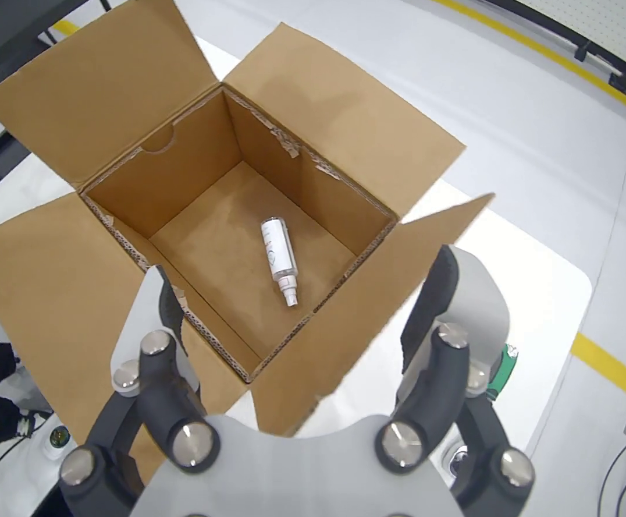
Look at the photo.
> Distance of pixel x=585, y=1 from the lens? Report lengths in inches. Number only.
51.0
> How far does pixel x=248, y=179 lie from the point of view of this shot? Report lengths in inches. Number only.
19.6
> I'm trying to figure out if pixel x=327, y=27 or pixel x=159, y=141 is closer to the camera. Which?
pixel x=159, y=141
